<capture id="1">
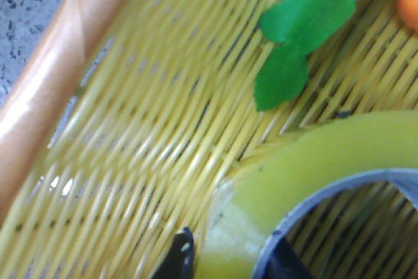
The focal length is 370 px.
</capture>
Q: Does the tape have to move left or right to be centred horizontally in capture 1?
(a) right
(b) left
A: b
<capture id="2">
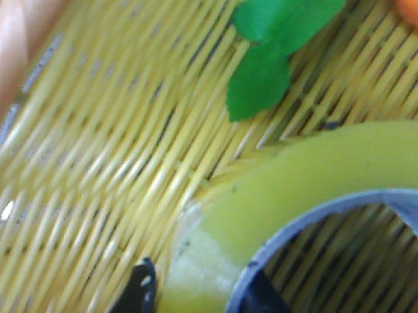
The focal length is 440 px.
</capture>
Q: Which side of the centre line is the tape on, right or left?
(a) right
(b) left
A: a
